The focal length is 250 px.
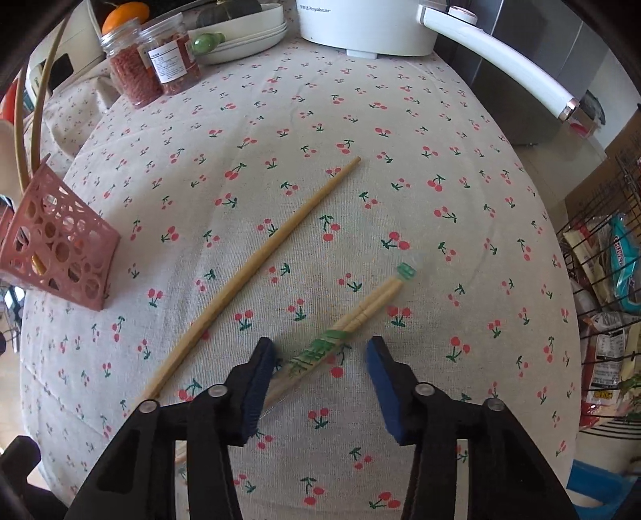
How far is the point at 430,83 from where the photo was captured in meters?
0.211

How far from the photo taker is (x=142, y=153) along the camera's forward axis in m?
0.175

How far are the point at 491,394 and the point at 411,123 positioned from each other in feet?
0.732

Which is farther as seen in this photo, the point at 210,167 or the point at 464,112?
the point at 464,112

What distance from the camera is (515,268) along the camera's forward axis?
135 mm

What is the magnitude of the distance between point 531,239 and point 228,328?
0.225 m

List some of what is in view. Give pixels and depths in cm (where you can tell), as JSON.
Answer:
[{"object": "pink basket", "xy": [56, 244]}, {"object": "bare chopstick", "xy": [248, 270], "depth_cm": 13.3}]

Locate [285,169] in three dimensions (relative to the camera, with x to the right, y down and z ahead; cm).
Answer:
(-2.6, -7.9, 16.1)

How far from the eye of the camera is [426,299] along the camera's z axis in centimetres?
13.1

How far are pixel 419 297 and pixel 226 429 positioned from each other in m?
0.115

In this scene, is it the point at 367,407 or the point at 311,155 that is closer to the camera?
the point at 367,407

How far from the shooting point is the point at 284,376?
118 millimetres

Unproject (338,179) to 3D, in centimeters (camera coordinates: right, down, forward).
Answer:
(1.1, -6.8, 15.4)

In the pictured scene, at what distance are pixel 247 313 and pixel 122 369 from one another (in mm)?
101

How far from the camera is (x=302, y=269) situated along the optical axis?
137 millimetres

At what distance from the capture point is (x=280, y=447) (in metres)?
0.105

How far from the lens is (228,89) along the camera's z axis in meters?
0.202

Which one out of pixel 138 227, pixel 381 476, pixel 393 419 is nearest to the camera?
pixel 393 419
